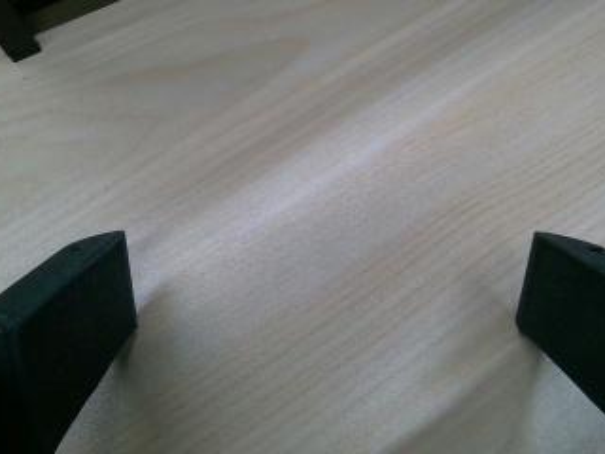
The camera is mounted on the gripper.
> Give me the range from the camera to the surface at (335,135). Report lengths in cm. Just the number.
16.8
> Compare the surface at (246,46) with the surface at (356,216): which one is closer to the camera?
surface at (356,216)
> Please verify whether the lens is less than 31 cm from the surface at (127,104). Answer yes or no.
Yes
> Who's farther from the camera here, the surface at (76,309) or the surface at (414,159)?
surface at (414,159)
